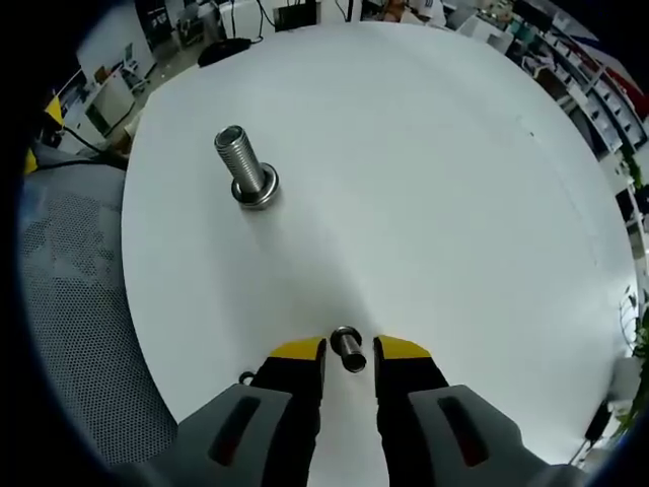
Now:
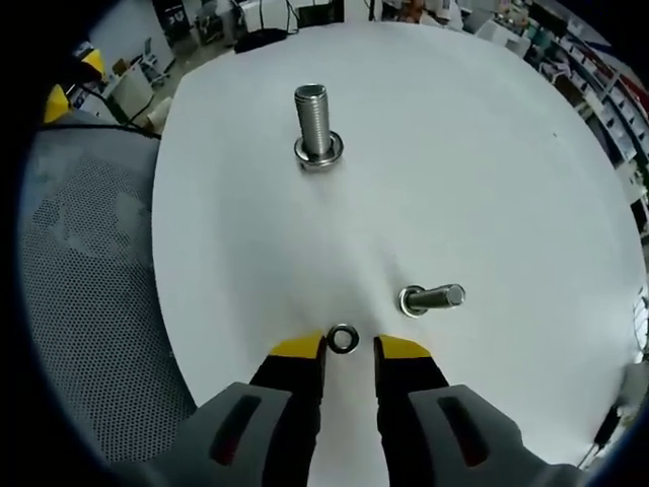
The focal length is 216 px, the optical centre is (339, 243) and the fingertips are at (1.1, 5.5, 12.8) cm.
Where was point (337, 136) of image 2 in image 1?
[272, 168]
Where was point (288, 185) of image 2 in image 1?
[231, 223]
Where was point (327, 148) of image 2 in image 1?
[261, 185]
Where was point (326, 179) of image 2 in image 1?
[265, 215]
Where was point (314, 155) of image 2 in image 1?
[251, 194]
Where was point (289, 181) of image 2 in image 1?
[234, 217]
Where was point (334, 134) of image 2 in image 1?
[269, 166]
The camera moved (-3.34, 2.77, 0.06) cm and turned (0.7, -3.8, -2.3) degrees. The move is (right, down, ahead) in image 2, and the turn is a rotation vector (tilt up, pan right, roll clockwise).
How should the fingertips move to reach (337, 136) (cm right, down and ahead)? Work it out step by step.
In image 1: (272, 168)
Lens distortion: too large to triangulate
Estimated depth: about 15.0 cm
Right of the camera: about -0.2 cm
Down from the camera: about -8.2 cm
From the fingertips = (right, down, depth) - fingertips = (-0.2, -8.2, 15.0) - (1.1, 5.5, 12.8) = (-1.3, -13.7, 2.2) cm
Is that point where the fingertips would close? no
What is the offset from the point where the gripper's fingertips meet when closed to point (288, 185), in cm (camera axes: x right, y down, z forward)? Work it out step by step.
In image 1: (231, 223)
Lens distortion: too large to triangulate
Estimated depth: about 15.7 cm
Right of the camera: about -3.9 cm
Down from the camera: about -4.4 cm
From the fingertips = (right, down, depth) - fingertips = (-3.9, -4.4, 15.7) - (1.1, 5.5, 12.8) = (-5.0, -9.9, 2.9) cm
Is that point where the fingertips would close? no
